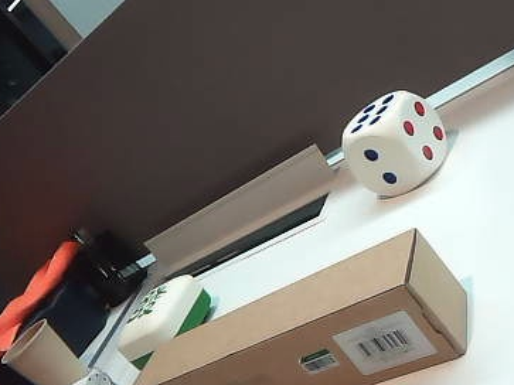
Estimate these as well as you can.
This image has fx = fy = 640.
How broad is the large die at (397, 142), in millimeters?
109 millimeters or so.
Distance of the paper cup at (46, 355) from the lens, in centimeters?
About 85.5 centimeters from the camera.
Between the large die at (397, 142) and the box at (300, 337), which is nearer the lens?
I'd say the box.
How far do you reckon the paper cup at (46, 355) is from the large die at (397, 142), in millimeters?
That's roughly 546 millimeters.
